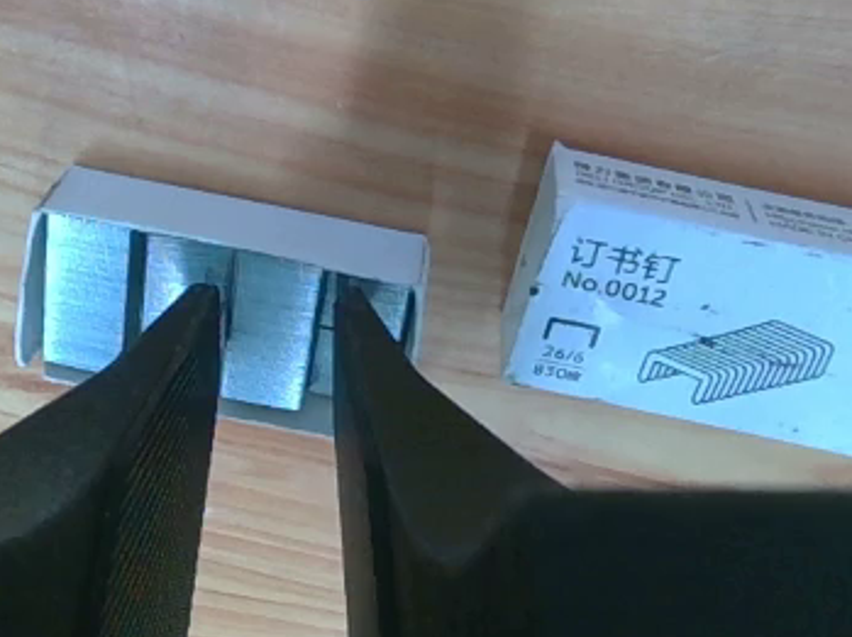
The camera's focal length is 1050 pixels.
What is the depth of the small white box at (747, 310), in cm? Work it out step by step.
Actual size: about 3.2 cm
Edges: (723, 425), (773, 194)
Size in pixels = sqrt((773 - 723)^2 + (425 - 194)^2) = 236 px
Distance from the camera = focal length * actual size / size in pixels = 1050 * 3.2 / 236 = 14.2 cm
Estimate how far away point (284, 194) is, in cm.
15.4
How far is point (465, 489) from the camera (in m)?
0.078
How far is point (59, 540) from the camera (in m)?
0.062
